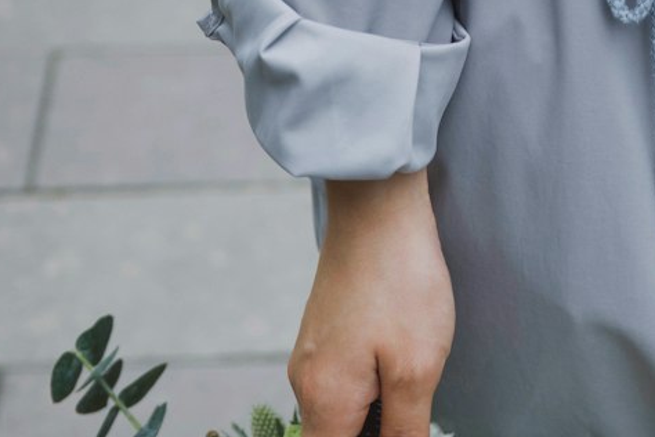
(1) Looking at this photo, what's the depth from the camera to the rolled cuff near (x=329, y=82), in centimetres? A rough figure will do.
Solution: It's roughly 104 cm from the lens.
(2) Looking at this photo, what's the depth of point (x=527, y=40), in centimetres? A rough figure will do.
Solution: It's roughly 109 cm from the lens.
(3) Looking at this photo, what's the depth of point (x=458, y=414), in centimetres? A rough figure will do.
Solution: It's roughly 119 cm from the lens.
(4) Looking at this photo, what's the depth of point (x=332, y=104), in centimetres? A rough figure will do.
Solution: It's roughly 104 cm from the lens.
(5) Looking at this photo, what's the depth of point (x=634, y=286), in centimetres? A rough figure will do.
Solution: It's roughly 111 cm from the lens.
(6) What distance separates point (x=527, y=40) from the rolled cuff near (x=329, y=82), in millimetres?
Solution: That's roughly 98 mm.
